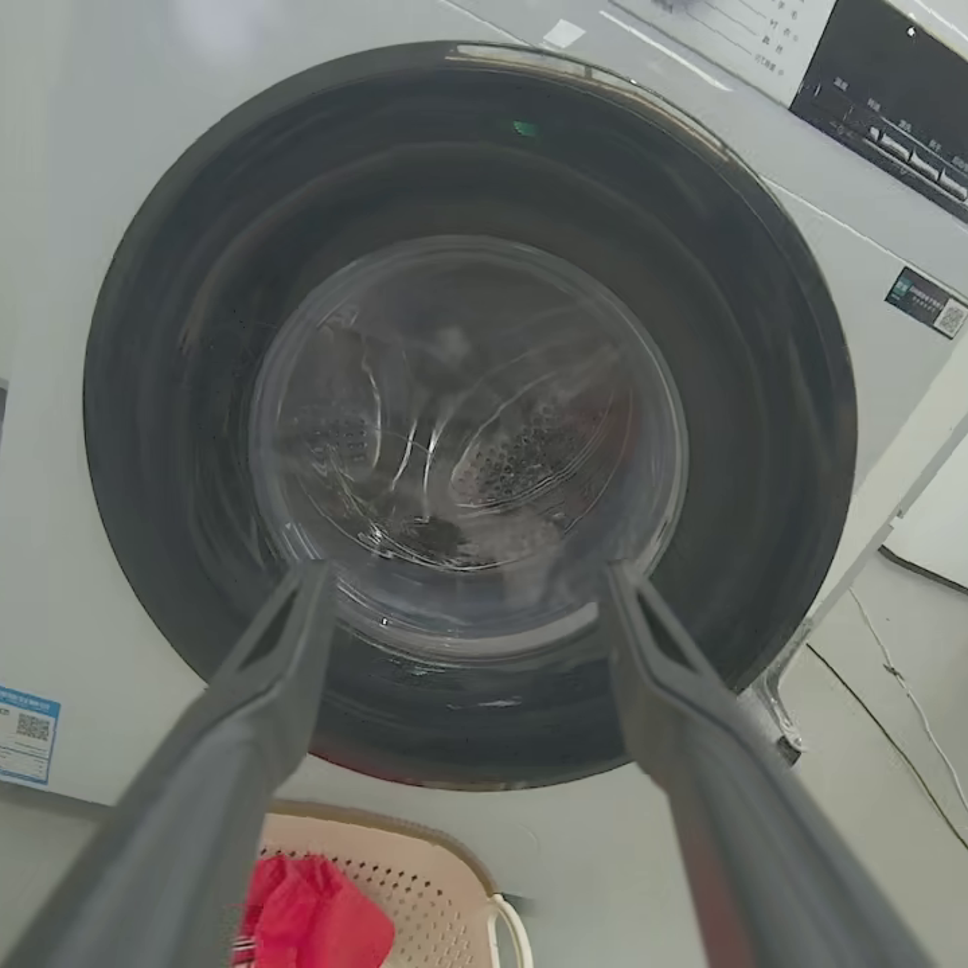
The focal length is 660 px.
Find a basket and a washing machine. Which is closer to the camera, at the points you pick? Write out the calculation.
Basket: pixel (409, 869), depth ≈ 55.7 cm
Washing machine: pixel (511, 273), depth ≈ 40.8 cm
Depths: 40.8 < 55.7
Closer: washing machine
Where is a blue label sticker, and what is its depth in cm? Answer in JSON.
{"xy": [15, 717], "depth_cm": 52.2}
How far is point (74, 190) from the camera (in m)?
0.362
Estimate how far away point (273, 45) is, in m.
0.334
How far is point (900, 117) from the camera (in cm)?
34.4
